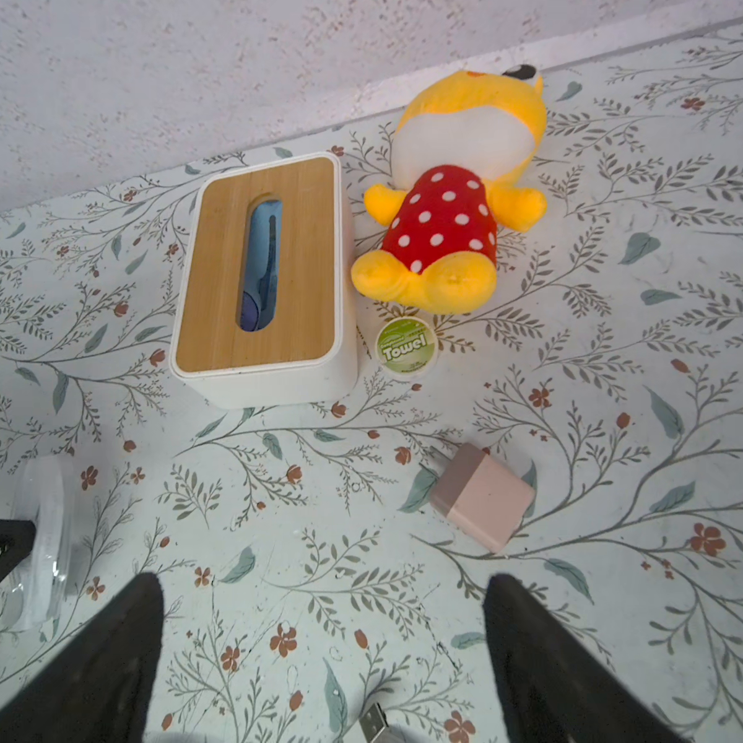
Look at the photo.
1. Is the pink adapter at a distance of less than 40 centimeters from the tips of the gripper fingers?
Yes.
